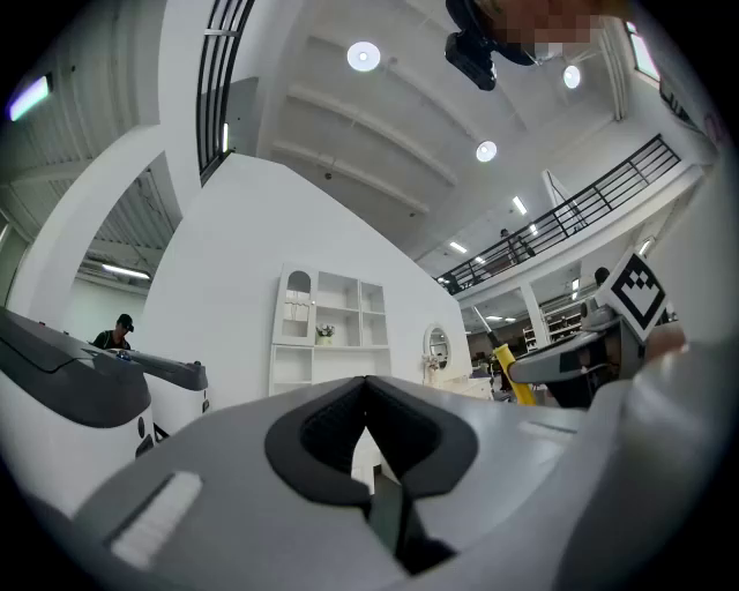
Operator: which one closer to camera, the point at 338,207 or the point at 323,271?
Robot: point at 323,271
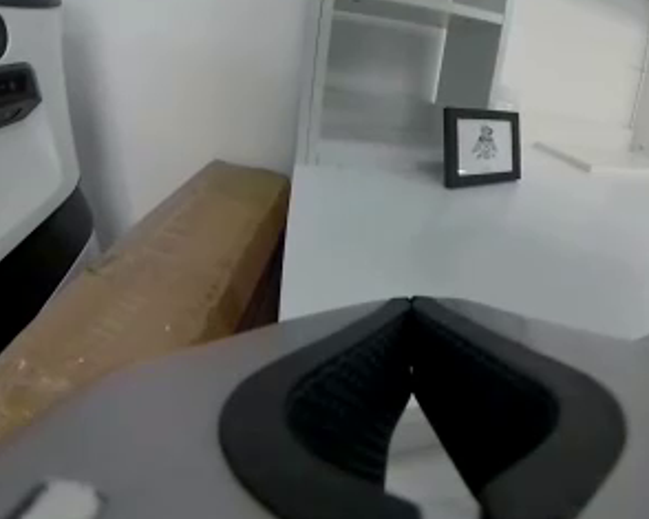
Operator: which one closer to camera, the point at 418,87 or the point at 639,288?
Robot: point at 639,288
